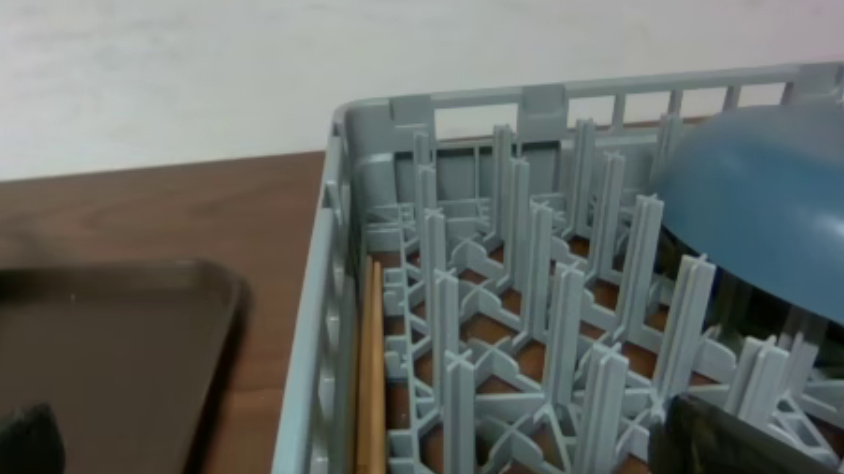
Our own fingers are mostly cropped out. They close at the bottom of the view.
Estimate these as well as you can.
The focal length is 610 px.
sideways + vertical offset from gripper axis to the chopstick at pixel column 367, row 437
1 centimetre right / 12 centimetres down
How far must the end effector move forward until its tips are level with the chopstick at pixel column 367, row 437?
13 centimetres
